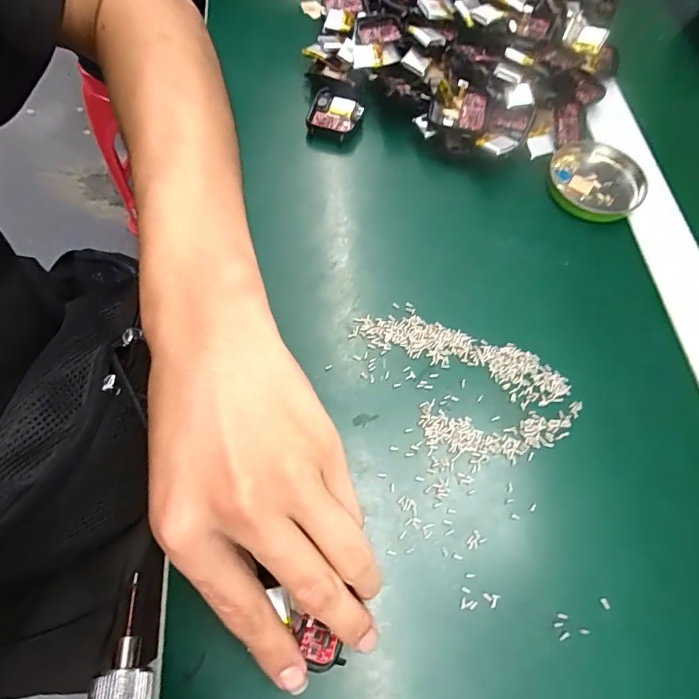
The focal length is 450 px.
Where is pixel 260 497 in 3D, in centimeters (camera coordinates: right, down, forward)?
(-3.0, 5.0, 15.1)

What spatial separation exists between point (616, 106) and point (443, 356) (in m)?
0.271

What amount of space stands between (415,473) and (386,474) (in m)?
0.015

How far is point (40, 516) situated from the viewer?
10.97 inches

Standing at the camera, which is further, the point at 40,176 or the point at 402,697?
the point at 40,176

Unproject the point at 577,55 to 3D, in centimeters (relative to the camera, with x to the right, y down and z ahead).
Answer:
(17.0, -21.9, 33.3)

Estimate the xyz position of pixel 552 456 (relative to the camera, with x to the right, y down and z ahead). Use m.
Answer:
(0.109, 0.058, 0.239)

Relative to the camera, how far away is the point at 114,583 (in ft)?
1.035

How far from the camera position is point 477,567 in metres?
0.216

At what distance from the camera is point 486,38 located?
0.319 meters

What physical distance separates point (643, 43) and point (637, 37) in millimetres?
25

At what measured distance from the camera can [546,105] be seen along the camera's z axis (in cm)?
32.0

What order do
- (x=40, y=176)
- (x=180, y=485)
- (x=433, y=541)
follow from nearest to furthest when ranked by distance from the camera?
(x=180, y=485)
(x=433, y=541)
(x=40, y=176)

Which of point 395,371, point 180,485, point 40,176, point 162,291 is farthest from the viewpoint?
point 40,176

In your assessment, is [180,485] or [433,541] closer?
[180,485]

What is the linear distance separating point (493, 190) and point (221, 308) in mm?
232

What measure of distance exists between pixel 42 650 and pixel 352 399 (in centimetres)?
26.3

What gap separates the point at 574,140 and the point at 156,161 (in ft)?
0.953

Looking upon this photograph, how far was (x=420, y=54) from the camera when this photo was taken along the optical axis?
31.9 centimetres

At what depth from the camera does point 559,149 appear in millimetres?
325

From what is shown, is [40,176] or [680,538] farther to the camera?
[40,176]

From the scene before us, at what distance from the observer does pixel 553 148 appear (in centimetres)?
32.7

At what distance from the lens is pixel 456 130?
0.312m
